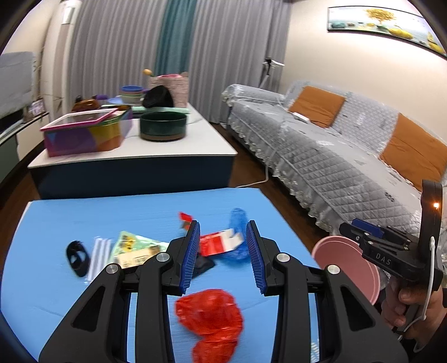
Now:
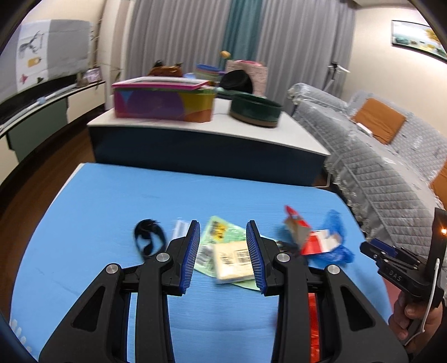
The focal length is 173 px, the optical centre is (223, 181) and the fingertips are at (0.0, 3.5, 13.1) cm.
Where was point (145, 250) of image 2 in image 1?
[73, 266]
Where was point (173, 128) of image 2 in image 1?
[87, 160]
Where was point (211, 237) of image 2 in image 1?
[120, 249]
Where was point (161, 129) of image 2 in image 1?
[78, 162]
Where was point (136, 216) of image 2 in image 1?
[68, 240]
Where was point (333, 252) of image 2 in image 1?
[236, 250]
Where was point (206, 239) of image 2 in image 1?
[116, 251]
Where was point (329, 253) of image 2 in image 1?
[232, 252]
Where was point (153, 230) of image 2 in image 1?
[80, 249]
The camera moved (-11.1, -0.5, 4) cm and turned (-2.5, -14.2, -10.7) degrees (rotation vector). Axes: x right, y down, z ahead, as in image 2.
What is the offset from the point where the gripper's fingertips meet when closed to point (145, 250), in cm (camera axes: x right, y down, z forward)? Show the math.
Match in image 1: (73, 266)
Lens distortion: too large to triangulate
Depth ≈ 19.5 cm
Right of the camera ≈ -10.2 cm
Down from the camera ≈ 8.9 cm
Offset = (right, down, depth) − fingertips = (-10.2, 8.9, 19.5) − (0.0, 3.5, 13.1) = (-10.2, 5.4, 6.4) cm
Is that point where the fingertips would close? no
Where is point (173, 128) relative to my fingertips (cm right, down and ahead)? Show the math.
Match in image 1: (87, 160)
Lens distortion: too large to triangulate
Depth ≈ 32.1 cm
Right of the camera ≈ -9.9 cm
Down from the camera ≈ -10.7 cm
Offset = (right, down, depth) − fingertips = (-9.9, -10.7, 32.1) − (0.0, 3.5, 13.1) = (-9.9, -14.2, 19.0) cm
Is that point where the fingertips would close? no
